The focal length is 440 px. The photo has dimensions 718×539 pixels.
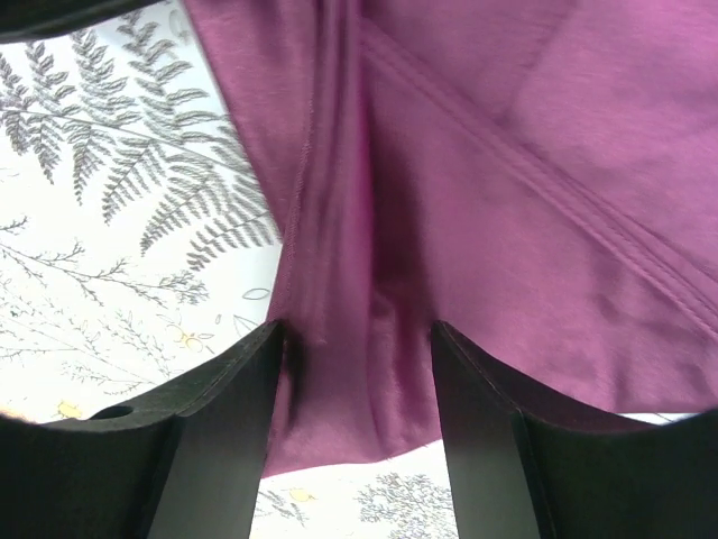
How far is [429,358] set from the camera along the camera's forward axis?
169mm

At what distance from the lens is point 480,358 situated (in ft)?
0.351

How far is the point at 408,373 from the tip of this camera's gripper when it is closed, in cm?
3.5

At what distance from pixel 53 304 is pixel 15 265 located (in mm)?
23

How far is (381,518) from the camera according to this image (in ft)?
0.810

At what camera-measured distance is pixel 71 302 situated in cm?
20.3

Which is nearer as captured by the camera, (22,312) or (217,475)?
(217,475)

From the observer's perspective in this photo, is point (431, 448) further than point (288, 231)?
Yes

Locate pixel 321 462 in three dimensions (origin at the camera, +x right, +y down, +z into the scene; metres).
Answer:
(-0.016, 0.080, 0.188)

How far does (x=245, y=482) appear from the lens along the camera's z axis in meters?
0.103

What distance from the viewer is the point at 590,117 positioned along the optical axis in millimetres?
131

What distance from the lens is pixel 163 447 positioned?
6.1 cm

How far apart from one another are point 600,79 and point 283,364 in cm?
14.1

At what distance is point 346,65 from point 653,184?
0.103 m

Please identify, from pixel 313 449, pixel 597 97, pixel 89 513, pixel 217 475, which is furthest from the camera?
pixel 313 449

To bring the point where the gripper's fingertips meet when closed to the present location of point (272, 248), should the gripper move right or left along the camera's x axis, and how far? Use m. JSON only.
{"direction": "left", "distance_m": 0.033}

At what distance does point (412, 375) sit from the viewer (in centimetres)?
17.1

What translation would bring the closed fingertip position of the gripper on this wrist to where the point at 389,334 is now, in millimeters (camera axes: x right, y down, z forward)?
(13, 3, 14)

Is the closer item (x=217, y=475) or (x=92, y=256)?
(x=217, y=475)

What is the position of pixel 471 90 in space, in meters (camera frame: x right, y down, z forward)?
(0.034, -0.055, 0.132)

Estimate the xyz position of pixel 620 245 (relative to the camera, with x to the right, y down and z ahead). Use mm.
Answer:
(87, -10, 146)

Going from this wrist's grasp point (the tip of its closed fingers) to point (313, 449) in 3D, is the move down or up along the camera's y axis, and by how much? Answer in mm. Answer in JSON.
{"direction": "down", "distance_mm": 52}

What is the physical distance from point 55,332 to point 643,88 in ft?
0.857

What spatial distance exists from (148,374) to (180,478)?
172 millimetres

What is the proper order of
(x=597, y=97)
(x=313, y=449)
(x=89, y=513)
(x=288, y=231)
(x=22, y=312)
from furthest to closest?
(x=22, y=312) → (x=313, y=449) → (x=288, y=231) → (x=597, y=97) → (x=89, y=513)

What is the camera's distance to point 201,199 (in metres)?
0.166

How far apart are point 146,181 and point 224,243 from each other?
0.120ft
